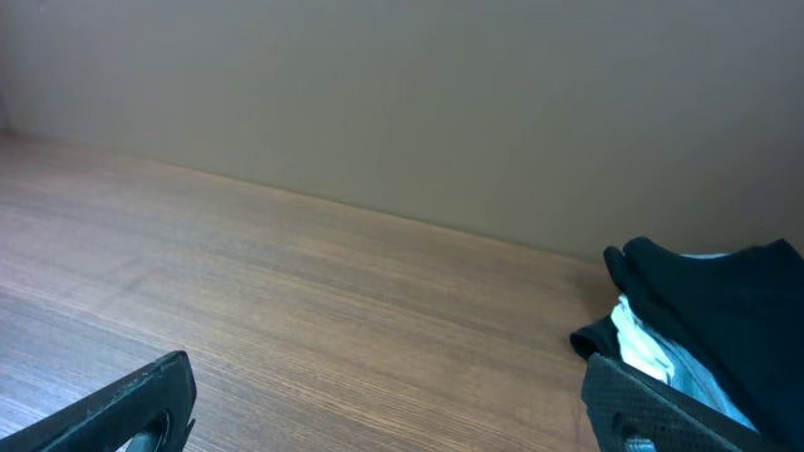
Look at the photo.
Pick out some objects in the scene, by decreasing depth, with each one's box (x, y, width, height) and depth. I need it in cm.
- black cloth: [604, 237, 200, 214], 38.0 cm
- light blue cloth: [647, 328, 109, 103], 34.5 cm

